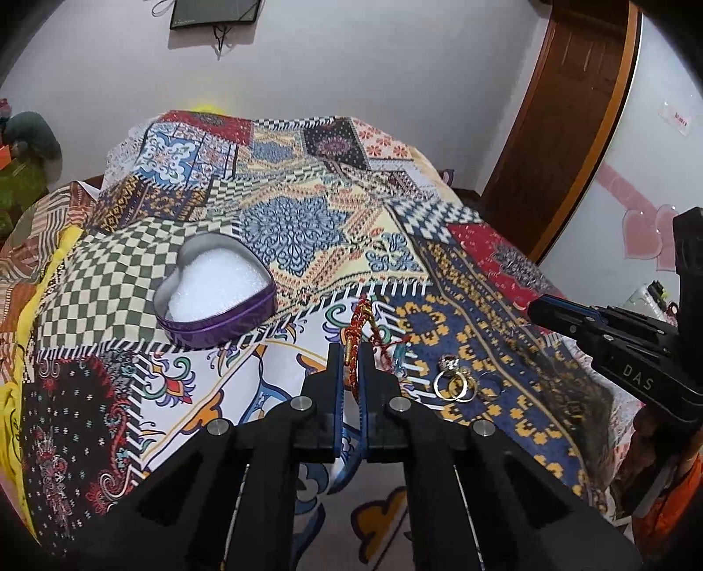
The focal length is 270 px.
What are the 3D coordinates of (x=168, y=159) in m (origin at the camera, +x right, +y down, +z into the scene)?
(-0.338, -0.227, 0.372)

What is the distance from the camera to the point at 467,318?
204mm

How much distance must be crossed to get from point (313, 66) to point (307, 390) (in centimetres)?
144.5

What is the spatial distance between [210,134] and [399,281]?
543 millimetres

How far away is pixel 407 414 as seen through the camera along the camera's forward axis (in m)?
0.073

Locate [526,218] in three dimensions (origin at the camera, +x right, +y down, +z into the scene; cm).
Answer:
(125.0, -46.8, 161.5)

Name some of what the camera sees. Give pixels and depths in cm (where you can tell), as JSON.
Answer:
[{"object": "red-and-gold braided bracelet", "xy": [356, 327]}, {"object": "purple heart-shaped tin", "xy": [218, 292], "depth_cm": 19.3}, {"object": "thinner silver ring", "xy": [490, 387]}, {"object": "patchwork bedspread", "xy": [307, 229], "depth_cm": 28.2}]

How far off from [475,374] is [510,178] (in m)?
2.090

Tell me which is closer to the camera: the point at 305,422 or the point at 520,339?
the point at 305,422

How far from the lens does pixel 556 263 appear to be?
39.65 inches

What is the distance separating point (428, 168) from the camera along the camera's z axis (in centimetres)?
64.9

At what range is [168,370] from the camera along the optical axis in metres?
0.161

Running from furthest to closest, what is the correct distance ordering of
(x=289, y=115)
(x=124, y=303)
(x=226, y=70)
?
(x=289, y=115) → (x=226, y=70) → (x=124, y=303)

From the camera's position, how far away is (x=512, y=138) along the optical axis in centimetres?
158.9

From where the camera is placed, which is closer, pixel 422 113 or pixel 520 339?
pixel 520 339

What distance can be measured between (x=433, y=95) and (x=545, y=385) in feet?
5.696

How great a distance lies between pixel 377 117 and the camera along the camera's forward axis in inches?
53.04

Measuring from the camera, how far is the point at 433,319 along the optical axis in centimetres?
19.8
